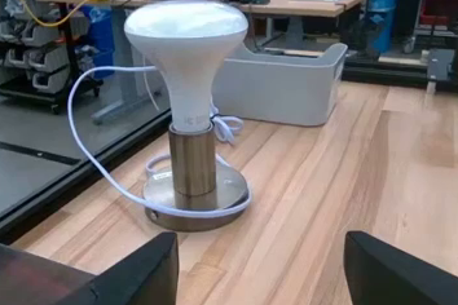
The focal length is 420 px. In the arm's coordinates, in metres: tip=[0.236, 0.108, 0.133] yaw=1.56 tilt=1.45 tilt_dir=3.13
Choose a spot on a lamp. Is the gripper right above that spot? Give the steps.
Lamp: at (188, 32)
Going straight down, the gripper lands: below the picture
Error right in the picture: about -0.037 m
Error up in the picture: about 0.219 m
Picture right, in the arm's axes = (cos(yaw), sin(yaw)) = (cos(1.56), sin(1.56)) = (0.011, 1.000)
Picture up, in the arm's axes = (-sin(yaw), cos(yaw)) = (-1.000, 0.011)
Move = error right * picture right + error up * picture up = -0.037 * (0.011, 1.000) + 0.219 * (-1.000, 0.011) = (-0.219, -0.035) m
Goal = tip + move = (0.236, 0.108) + (-0.219, -0.035) = (0.017, 0.073) m
Length of the move = sqrt((-0.219)^2 + (-0.035)^2) = 0.222 m
Lined up (within 0.02 m)? 0.222 >= 0.02, so no
